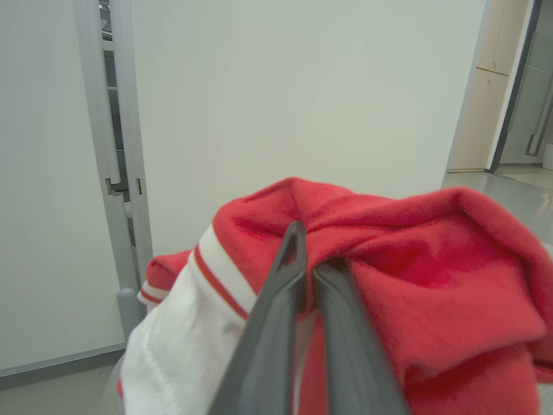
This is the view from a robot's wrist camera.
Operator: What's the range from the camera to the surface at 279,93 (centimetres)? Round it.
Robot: 67
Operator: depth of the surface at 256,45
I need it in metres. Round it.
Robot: 0.61
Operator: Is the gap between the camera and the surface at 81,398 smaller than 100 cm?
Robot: Yes.
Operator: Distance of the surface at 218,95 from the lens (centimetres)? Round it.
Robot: 62
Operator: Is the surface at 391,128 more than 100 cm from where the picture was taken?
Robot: No.
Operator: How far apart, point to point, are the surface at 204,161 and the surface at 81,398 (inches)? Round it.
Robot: 24
